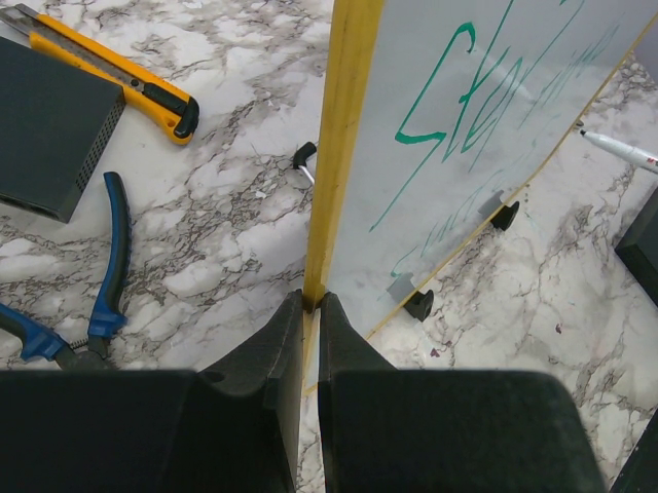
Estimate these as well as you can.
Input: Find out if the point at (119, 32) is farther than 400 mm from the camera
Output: Nope.
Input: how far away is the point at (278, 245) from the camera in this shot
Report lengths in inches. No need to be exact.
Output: 12 in.
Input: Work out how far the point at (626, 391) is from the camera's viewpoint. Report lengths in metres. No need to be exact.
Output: 0.41 m.
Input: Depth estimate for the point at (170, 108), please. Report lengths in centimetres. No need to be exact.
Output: 29 cm.
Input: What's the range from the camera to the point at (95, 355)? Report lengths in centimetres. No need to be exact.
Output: 24 cm.
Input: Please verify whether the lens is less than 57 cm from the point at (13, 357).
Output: Yep.
